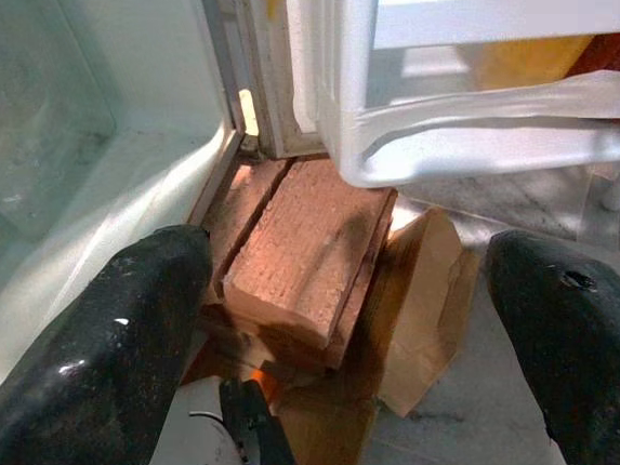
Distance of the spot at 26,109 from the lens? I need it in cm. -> 28.8 centimeters
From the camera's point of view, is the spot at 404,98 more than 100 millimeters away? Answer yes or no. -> Yes
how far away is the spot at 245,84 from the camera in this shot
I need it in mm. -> 329 millimeters
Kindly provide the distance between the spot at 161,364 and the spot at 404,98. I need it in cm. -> 19.1 centimeters
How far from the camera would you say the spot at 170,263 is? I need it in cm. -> 7.7 centimeters
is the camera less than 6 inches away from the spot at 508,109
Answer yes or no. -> No
